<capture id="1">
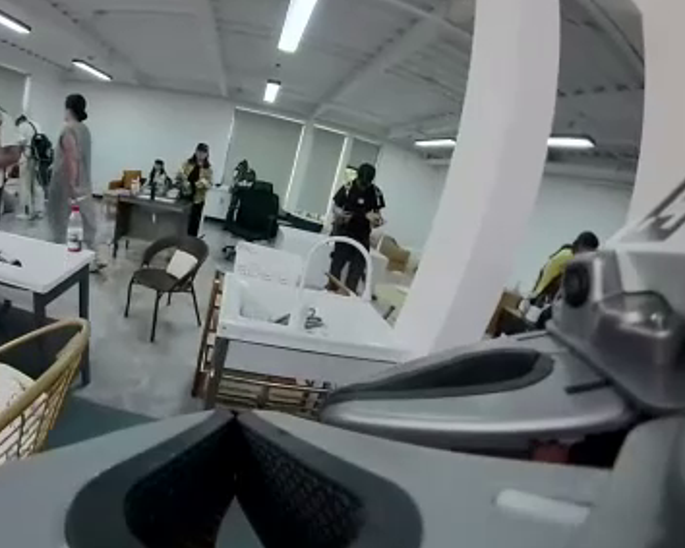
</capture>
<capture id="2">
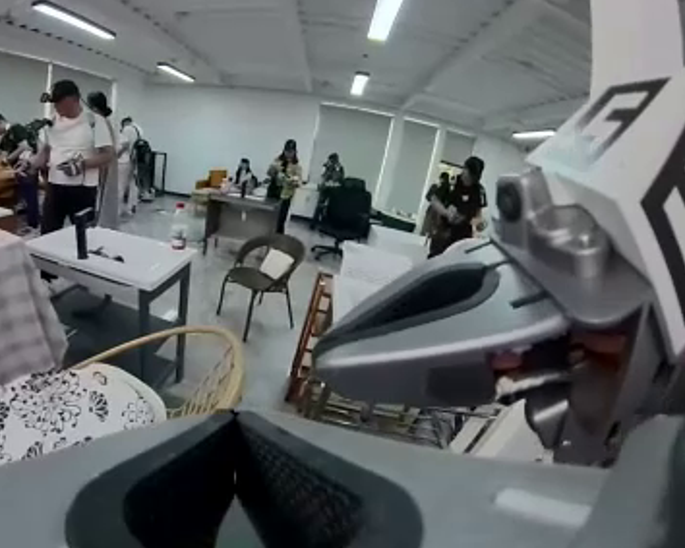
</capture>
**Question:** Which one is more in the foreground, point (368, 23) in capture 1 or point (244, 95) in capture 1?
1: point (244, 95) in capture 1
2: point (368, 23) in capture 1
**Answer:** 2: point (368, 23) in capture 1

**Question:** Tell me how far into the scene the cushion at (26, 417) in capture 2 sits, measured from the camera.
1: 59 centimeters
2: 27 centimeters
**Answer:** 2: 27 centimeters

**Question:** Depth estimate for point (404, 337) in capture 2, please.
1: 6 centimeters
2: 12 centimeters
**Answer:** 2: 12 centimeters

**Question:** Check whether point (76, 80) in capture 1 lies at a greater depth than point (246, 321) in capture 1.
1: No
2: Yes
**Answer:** 2: Yes

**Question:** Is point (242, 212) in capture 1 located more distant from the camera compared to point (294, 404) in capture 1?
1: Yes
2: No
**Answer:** 1: Yes

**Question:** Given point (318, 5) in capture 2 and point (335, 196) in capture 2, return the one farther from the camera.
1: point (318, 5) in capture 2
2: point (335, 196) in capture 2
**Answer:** 2: point (335, 196) in capture 2

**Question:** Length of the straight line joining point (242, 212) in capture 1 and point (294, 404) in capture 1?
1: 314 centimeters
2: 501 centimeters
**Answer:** 1: 314 centimeters

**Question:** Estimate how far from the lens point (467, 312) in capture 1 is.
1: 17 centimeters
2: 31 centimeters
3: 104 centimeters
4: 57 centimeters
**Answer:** 3: 104 centimeters

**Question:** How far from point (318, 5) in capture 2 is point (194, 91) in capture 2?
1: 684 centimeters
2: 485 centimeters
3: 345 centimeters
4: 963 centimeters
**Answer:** 3: 345 centimeters

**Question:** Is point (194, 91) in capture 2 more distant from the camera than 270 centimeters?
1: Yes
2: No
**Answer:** 1: Yes

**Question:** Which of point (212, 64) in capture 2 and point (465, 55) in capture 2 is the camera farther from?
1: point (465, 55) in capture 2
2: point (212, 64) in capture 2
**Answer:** 2: point (212, 64) in capture 2

